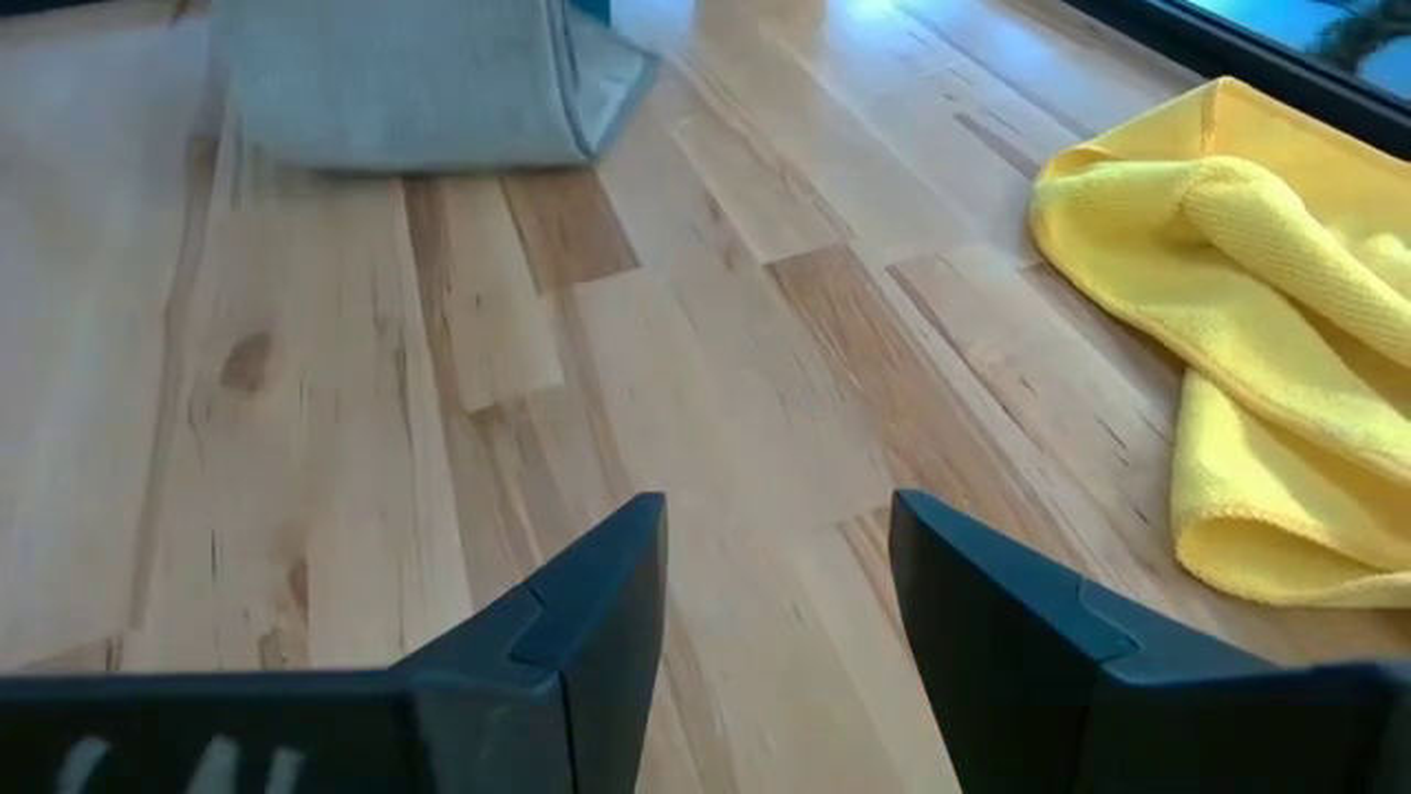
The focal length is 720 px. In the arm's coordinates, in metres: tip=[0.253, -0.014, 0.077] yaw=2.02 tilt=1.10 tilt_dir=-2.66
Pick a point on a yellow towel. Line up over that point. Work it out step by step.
Yellow towel: pixel (1222, 217)
Spot straight below the gripper: (783, 721)
Offset right in the picture ≈ 0.166 m
Offset up in the picture ≈ 0.160 m
Picture right, in the arm's axes = (cos(yaw), sin(yaw)) = (cos(2.02), sin(2.02)) = (-0.434, 0.901)
Picture up, in the arm's axes = (-sin(yaw), cos(yaw)) = (-0.901, -0.434)
Move = offset right × picture right + offset up × picture up = 0.166 × (-0.434, 0.901) + 0.160 × (-0.901, -0.434) = (-0.216, 0.080) m
Goal = tip + move = (0.253, -0.014) + (-0.216, 0.080) = (0.037, 0.066) m
Length of the move = √((-0.216)² + 0.080²) = 0.230 m
Lined up before the move (within 0.02 m)? 0.230 ≥ 0.02, so no
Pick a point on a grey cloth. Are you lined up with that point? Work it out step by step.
Grey cloth: pixel (380, 84)
Spot straight below the gripper: (783, 721)
Offset right in the picture ≈ -0.164 m
Offset up in the picture ≈ 0.258 m
Picture right, in the arm's axes = (cos(yaw), sin(yaw)) = (cos(2.02), sin(2.02)) = (-0.434, 0.901)
Picture up, in the arm's axes = (-sin(yaw), cos(yaw)) = (-0.901, -0.434)
Move = offset right × picture right + offset up × picture up = -0.164 × (-0.434, 0.901) + 0.258 × (-0.901, -0.434) = (-0.161, -0.260) m
Goal = tip + move = (0.253, -0.014) + (-0.161, -0.260) = (0.092, -0.274) m
Length of the move = √((-0.161)² + (-0.260)²) = 0.306 m
Lined up (within 0.02 m)? 0.306 ≥ 0.02, so no
